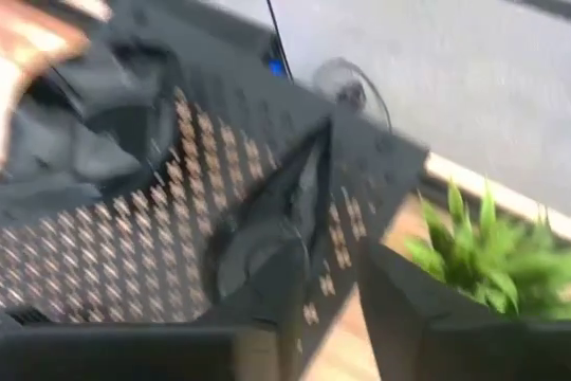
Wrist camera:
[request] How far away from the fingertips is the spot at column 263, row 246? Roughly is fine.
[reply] Approx. 6 cm.
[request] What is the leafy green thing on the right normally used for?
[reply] It looks like a plant, which is normally used for decoration.
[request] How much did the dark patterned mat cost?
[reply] Can't tell from the photo.
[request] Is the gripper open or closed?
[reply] The gripper looks open, with a gap between its two dark fingers.
